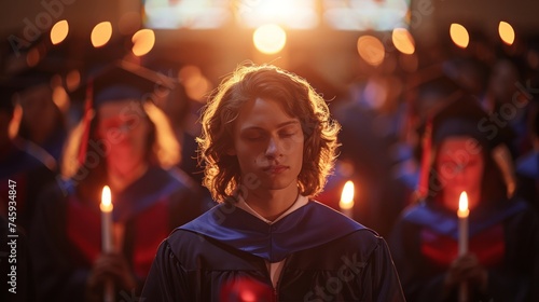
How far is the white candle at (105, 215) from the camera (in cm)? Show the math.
Edge pixels: (106, 185), (106, 253)
Real span ≈ 33.4 cm
Span in the image = 253 - 185 = 68 px
Focal length ≈ 1070 px
Distance = focal length × real span / span in the image = 1070 × 33.4 / 68 = 525.6 cm
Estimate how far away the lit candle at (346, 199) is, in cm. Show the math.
Edge pixels: (350, 180), (344, 214)
Real span ≈ 17.5 cm
Span in the image = √((350 - 344)² + (214 - 180)²) = 35 px
Distance = focal length × real span / span in the image = 1070 × 17.5 / 35 = 535.0 cm
